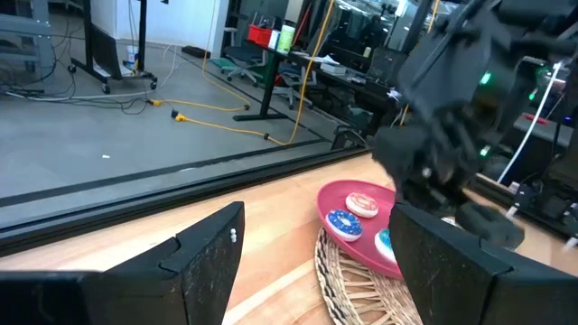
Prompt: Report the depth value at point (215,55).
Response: 476.4 cm

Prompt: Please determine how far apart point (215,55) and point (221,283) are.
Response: 517.7 cm

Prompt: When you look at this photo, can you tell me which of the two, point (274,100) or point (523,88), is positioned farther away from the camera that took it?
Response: Point (274,100)

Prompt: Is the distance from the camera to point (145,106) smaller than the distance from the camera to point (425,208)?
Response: No

